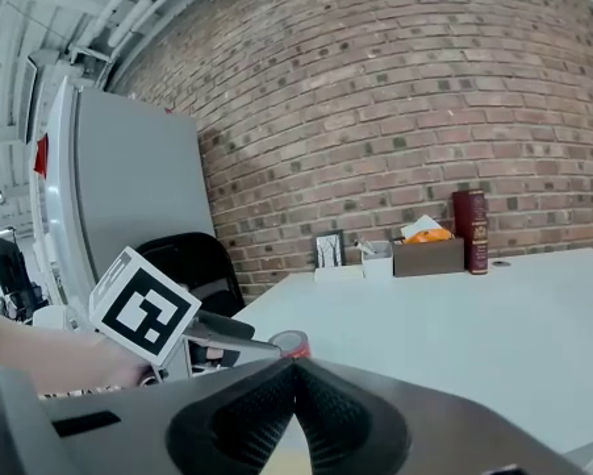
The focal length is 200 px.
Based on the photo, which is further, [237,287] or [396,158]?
[237,287]

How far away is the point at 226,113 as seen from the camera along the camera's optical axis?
0.810 meters

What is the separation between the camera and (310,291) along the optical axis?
1.878 ft

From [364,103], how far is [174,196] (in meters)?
0.744

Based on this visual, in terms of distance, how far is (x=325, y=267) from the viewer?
2.302 ft

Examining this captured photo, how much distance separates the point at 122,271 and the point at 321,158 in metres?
0.681

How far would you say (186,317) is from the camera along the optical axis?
146 millimetres

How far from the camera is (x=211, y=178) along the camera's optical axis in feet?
2.927

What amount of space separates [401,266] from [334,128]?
0.509m

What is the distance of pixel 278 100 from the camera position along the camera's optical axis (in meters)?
0.716

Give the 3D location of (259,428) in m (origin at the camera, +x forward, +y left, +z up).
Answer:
(0.064, 0.017, -0.083)

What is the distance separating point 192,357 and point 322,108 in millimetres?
789

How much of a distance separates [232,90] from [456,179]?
3.139ft

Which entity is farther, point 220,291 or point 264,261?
point 264,261

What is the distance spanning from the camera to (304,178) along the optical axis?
28.64 inches

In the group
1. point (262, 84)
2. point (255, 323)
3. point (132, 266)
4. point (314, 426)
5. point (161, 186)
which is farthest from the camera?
point (262, 84)

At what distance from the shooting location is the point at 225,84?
2.600ft

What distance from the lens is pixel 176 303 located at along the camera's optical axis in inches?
5.70

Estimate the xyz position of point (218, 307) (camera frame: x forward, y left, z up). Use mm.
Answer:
(706, 299, -263)

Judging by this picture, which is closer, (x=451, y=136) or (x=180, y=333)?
(x=180, y=333)

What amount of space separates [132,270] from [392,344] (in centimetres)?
34.9

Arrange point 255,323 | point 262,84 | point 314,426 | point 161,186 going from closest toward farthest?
point 314,426 < point 255,323 < point 161,186 < point 262,84

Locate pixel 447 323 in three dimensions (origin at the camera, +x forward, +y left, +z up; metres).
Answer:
(0.283, -0.269, -0.145)
